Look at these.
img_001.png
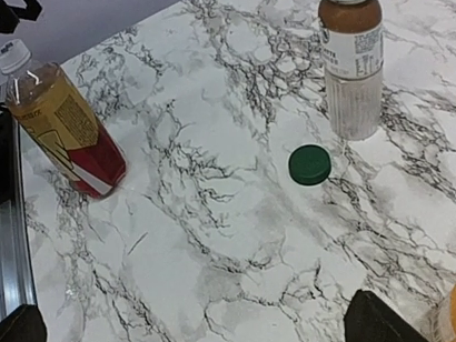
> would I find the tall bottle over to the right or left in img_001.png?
left
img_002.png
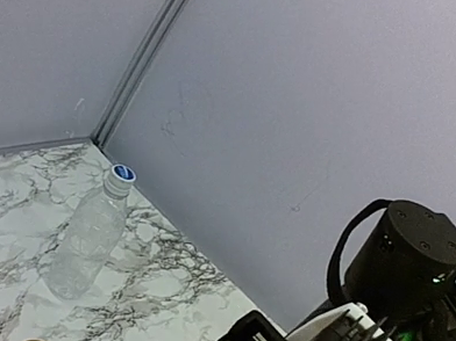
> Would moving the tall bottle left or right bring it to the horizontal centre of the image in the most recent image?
right
